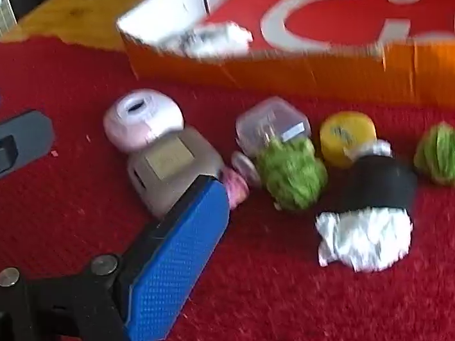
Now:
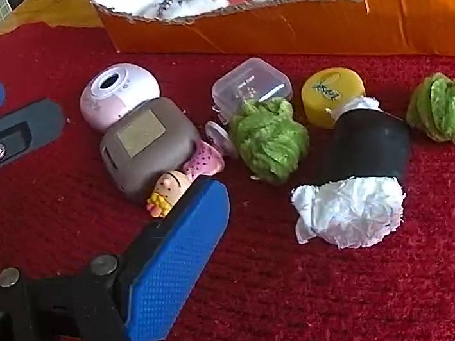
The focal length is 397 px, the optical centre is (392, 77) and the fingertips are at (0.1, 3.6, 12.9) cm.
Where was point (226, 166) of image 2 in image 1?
[251, 195]
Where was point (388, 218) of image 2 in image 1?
[398, 245]
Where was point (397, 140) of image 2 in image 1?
[406, 179]
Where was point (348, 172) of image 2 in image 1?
[364, 203]
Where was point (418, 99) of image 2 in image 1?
[424, 146]
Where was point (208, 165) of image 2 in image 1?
[234, 192]
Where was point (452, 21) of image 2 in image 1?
out of view
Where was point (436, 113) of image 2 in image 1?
[441, 158]
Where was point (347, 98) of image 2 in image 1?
[362, 142]
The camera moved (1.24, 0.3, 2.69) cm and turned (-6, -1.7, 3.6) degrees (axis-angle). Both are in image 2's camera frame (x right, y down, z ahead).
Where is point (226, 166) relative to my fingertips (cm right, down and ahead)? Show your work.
In image 1: (251, 195)
Lens distortion: noticeable, but triangulation still works here
Without the rotation = (251, 195) rotated by (6, 1.7, -3.6) degrees = (274, 158)
Disparity in x = 274 - 226 = 48 px
Pixels from centre = 274 - 392 = -118 px
Depth = (focal length · move right - pixels from centre · move ahead) / disparity = (397 · 1.24 - (-118) · 2.69) / 48 = (492.28 - (-317.42)) / 48 = 809.7 / 48 = 16.9 cm
Right of the camera ≈ -7.6 cm
Down from the camera ≈ 4.1 cm
Offset = (right, down, depth) - fingertips = (-7.6, 4.1, 16.9) - (0.1, 3.6, 12.9) = (-7.7, 0.5, 4.0) cm
Between the fingers? no
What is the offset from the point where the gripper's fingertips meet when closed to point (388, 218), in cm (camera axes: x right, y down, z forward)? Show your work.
In image 1: (398, 245)
Lens distortion: noticeable, but triangulation still works here
Without the rotation = (398, 245) rotated by (6, 1.7, -3.6) degrees = (418, 197)
Disparity in x = 418 - 388 = 30 px
Pixels from centre = 418 - 392 = 26 px
Depth = (focal length · move right - pixels from centre · move ahead) / disparity = (397 · 1.24 - 26 · 2.69) / 30 = (492.28 - 69.94) / 30 = 422.34 / 30 = 14.1 cm
Right of the camera ≈ -0.1 cm
Down from the camera ≈ 5.2 cm
Offset = (right, down, depth) - fingertips = (-0.1, 5.2, 14.1) - (0.1, 3.6, 12.9) = (-0.2, 1.6, 1.2) cm
Between the fingers? no
